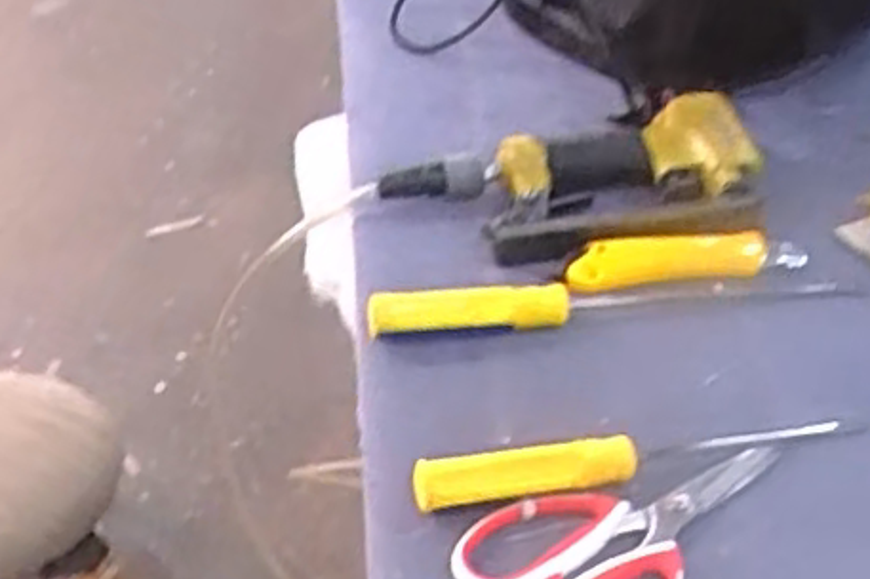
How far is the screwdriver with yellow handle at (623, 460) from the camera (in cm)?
59.3
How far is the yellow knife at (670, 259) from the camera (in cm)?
72.8
